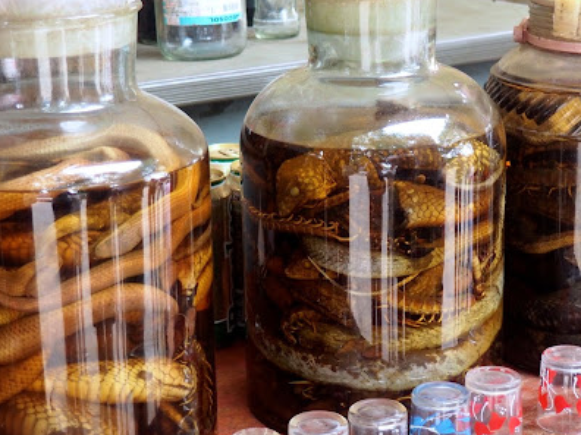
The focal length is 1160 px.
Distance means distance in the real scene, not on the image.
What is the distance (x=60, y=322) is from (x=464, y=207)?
289mm

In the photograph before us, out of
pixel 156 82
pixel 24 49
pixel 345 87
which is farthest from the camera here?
pixel 156 82

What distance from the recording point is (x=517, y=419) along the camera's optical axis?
83 cm

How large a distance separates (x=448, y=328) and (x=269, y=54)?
2.74ft

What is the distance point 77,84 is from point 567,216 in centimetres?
40

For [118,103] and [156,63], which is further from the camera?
[156,63]

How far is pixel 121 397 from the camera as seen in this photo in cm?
70

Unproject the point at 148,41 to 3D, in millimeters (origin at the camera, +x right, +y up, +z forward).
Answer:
(-207, 258, 1706)

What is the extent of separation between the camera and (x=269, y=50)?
1624 millimetres

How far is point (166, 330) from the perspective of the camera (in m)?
0.72

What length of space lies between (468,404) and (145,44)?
3.35 ft

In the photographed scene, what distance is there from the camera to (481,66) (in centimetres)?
178

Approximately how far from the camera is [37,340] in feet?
2.22

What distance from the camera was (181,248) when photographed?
0.72 m

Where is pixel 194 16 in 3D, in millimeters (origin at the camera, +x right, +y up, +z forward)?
(-126, 263, 1523)

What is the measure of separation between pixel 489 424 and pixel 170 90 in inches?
29.1

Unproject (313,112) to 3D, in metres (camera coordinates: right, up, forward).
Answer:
(0.02, 0.07, 0.79)

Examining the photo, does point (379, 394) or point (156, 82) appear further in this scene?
point (156, 82)

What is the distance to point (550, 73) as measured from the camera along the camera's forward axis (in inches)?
35.0

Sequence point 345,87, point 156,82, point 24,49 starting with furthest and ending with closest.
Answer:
1. point 156,82
2. point 345,87
3. point 24,49

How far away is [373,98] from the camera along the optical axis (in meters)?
0.79

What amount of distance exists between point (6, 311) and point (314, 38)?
0.29 m
